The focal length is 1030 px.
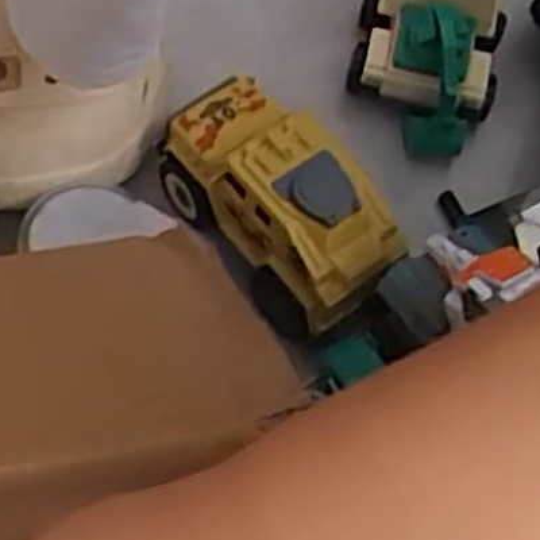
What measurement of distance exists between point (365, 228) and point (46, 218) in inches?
5.17

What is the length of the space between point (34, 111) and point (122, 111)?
4.3 centimetres

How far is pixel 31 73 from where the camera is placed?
43.2 cm

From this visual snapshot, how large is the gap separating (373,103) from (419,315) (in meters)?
0.16

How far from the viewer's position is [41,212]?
42.4cm

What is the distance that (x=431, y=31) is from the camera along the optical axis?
1.561 feet

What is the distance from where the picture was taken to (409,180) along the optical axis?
50.7 cm

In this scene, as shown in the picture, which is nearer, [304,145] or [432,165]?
[304,145]

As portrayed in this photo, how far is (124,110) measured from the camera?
45.3 cm

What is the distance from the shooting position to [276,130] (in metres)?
0.43

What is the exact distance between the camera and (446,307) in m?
0.37

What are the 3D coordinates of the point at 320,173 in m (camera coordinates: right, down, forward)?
(0.020, -0.039, 0.419)

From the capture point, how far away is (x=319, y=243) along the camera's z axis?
413mm

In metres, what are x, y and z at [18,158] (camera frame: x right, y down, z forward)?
(-0.104, -0.046, 0.421)

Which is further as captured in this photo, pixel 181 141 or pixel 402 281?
pixel 181 141

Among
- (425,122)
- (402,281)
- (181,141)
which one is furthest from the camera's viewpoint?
(425,122)

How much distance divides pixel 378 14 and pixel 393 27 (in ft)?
0.06

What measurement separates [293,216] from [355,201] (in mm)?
25

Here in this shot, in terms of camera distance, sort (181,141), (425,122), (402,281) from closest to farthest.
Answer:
1. (402,281)
2. (181,141)
3. (425,122)

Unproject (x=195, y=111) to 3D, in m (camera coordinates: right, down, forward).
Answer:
(-0.033, -0.070, 0.451)

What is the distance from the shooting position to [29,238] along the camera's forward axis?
422 millimetres

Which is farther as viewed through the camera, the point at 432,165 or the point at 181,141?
the point at 432,165

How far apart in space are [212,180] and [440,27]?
5.22 inches
